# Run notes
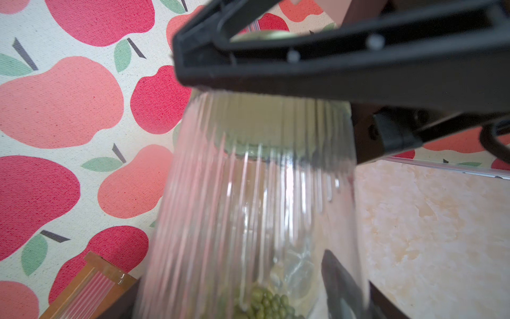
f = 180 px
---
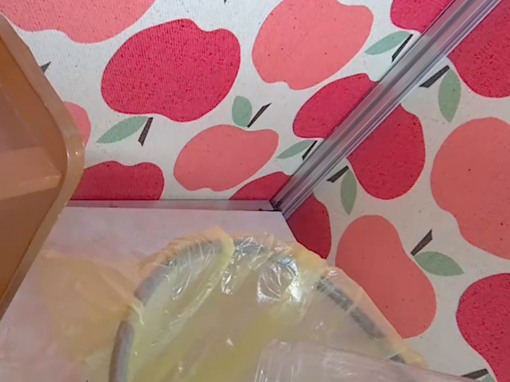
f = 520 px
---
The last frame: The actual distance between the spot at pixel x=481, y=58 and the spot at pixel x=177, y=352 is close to 633 mm.
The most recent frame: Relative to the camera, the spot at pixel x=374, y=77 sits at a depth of 831 mm.
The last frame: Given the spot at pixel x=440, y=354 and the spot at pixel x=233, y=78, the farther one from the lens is the spot at pixel x=440, y=354.
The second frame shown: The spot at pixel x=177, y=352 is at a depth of 326 mm.
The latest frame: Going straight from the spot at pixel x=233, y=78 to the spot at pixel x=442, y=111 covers 327 mm.
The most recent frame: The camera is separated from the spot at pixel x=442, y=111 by 812 mm.
